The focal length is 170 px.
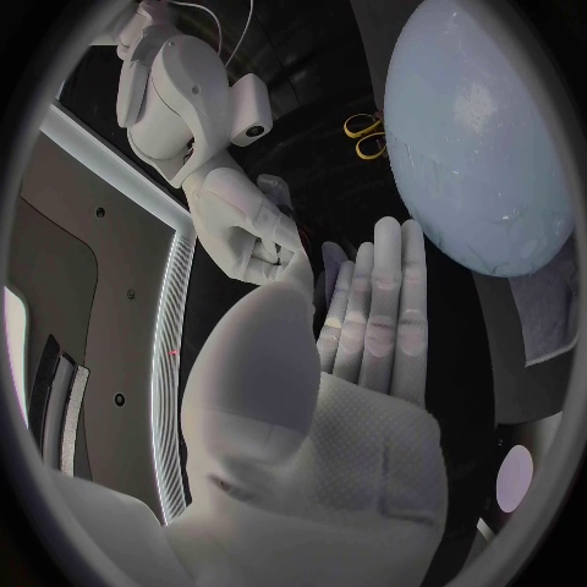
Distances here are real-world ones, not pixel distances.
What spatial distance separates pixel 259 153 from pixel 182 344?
53.05 inches

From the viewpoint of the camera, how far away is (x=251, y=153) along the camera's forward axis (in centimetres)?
102.3

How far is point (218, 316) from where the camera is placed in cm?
102.6

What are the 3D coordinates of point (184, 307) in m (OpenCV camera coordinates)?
(-0.964, 0.095, 1.262)

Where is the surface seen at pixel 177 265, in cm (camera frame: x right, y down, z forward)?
(-103.4, -19.9, 125.5)

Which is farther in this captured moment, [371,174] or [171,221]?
[171,221]

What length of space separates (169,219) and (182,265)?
369mm

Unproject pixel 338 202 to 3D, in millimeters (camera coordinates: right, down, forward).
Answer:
(211, -358, 748)

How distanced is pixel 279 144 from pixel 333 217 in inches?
26.74

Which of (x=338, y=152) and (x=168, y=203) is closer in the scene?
(x=338, y=152)

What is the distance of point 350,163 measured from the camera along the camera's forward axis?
751mm

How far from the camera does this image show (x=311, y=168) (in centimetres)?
86.7

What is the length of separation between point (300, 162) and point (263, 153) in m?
0.327

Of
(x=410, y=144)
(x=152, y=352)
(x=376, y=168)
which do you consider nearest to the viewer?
(x=410, y=144)

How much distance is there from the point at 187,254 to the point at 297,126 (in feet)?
4.181

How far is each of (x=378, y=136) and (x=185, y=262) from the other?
1585 mm

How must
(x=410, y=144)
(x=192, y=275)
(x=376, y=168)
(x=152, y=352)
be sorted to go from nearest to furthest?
(x=410, y=144) < (x=376, y=168) < (x=152, y=352) < (x=192, y=275)

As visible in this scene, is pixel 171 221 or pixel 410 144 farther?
pixel 171 221

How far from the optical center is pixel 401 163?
0.274 feet

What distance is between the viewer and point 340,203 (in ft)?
2.425

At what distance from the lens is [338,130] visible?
2.688ft

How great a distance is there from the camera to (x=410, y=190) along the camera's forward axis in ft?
0.290

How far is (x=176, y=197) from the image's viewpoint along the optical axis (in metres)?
1.241
